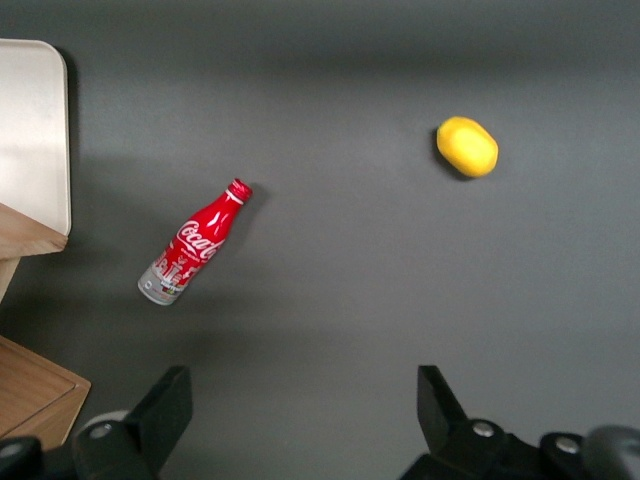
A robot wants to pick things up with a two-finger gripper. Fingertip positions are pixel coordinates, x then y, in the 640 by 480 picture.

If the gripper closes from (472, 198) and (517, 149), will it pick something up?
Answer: No

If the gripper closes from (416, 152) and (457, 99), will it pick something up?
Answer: No

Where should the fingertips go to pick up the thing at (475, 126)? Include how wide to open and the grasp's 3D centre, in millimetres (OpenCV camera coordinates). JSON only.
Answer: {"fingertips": [[442, 169], [485, 126]], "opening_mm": 73, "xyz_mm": [175, -116, 482]}

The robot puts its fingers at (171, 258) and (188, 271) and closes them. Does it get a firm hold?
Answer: No

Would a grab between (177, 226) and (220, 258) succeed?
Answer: Yes

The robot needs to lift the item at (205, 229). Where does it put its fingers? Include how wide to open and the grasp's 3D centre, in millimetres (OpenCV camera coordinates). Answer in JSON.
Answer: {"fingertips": [[180, 222], [221, 258]], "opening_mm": 71, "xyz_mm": [-162, 0, 508]}

